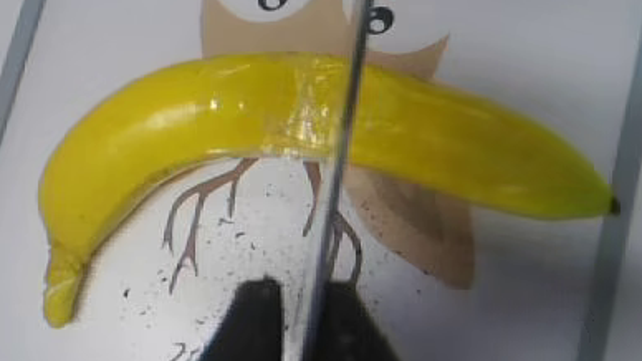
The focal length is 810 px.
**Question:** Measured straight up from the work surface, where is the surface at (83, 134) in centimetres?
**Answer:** 3.5

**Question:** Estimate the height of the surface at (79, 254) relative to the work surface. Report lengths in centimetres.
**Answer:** 2.0

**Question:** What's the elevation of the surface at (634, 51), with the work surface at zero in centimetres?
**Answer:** 0.0

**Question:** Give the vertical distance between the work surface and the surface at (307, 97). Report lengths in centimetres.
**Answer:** 3.6

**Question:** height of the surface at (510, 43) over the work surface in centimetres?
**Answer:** 0.0

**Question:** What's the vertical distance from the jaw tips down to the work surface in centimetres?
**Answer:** 16.1

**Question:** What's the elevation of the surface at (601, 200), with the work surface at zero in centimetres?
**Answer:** 3.1

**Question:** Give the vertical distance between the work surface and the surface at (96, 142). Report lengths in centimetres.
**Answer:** 3.6

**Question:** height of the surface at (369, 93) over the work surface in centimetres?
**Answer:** 3.5

